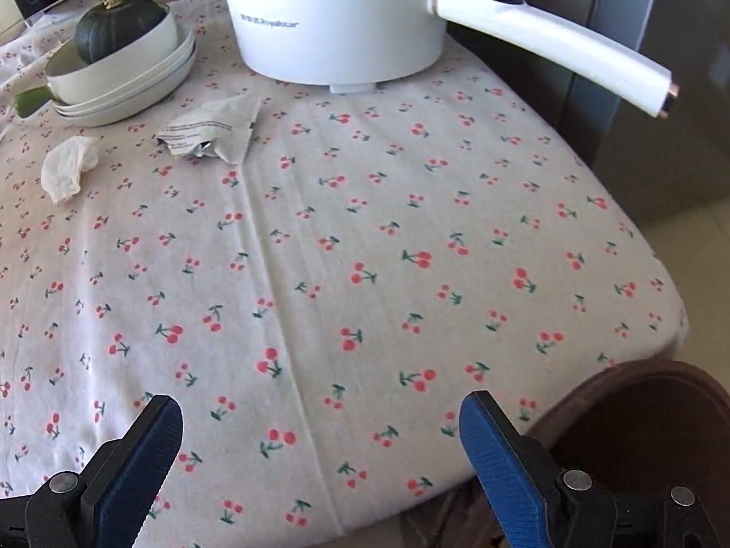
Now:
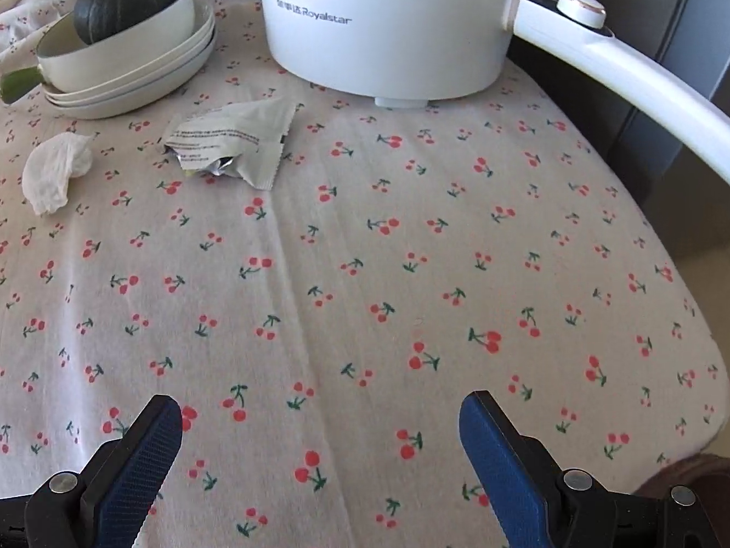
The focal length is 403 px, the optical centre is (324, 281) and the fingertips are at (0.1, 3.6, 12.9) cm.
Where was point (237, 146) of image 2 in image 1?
[214, 132]
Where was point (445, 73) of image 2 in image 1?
[385, 59]
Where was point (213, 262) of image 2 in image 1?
[197, 220]
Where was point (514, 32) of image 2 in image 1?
[439, 15]
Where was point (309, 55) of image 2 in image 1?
[270, 57]
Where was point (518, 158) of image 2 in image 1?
[453, 121]
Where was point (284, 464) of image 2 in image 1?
[248, 359]
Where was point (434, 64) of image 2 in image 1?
[374, 52]
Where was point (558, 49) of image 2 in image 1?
[477, 23]
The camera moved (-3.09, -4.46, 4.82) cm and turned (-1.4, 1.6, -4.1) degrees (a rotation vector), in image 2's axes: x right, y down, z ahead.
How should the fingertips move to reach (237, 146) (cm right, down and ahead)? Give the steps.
Match in image 1: (214, 132)
Lens distortion: too large to triangulate
Depth: about 23.8 cm
Right of the camera: about -5.4 cm
Down from the camera: about -8.5 cm
From the fingertips = (right, down, depth) - fingertips = (-5.4, -8.5, 23.8) - (0.1, 3.6, 12.9) = (-5.5, -12.1, 10.9) cm
Between the fingers? no
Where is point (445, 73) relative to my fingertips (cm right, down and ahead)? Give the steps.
Match in image 1: (385, 59)
Lens distortion: too large to triangulate
Depth: about 25.2 cm
Right of the camera: about 8.7 cm
Down from the camera: about -14.9 cm
From the fingertips = (right, down, depth) - fingertips = (8.7, -14.9, 25.2) - (0.1, 3.6, 12.9) = (8.6, -18.5, 12.3) cm
Between the fingers? no
